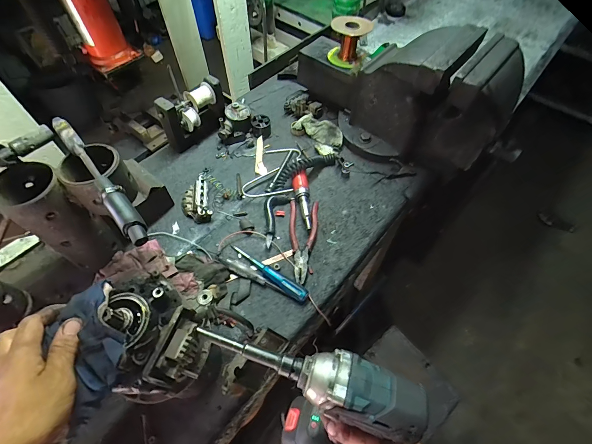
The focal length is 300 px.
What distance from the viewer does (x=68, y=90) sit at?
6.772 ft

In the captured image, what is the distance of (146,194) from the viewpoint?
24.67 inches

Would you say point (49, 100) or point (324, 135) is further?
point (49, 100)

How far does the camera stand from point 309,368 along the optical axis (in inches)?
12.42

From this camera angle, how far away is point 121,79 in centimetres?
234.4

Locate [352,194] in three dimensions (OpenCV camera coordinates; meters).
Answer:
(0.139, -0.068, 0.747)

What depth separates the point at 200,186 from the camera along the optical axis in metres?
0.702

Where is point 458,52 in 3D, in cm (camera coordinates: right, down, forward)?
(31.1, -32.4, 57.7)

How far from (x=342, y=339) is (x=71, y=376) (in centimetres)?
87.1

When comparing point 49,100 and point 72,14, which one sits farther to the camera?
point 49,100

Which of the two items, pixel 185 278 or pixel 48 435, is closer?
pixel 48 435

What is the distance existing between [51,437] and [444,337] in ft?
5.502

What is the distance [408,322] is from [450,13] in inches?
57.02

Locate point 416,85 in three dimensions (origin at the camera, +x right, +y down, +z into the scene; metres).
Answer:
(0.242, -0.275, 0.607)

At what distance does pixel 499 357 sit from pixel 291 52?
61.31 inches

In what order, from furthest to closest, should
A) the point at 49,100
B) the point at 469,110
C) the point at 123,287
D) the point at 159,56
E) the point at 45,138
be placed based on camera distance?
the point at 49,100
the point at 159,56
the point at 469,110
the point at 45,138
the point at 123,287

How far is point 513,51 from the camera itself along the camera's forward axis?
0.594 metres

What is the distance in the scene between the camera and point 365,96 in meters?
0.739

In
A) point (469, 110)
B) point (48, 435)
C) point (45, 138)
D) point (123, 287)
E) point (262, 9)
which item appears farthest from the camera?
point (262, 9)

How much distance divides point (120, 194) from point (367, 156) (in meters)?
0.578

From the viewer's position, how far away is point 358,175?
2.534 ft

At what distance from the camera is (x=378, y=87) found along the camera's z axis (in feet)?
2.260

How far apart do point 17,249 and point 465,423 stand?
157.8 cm
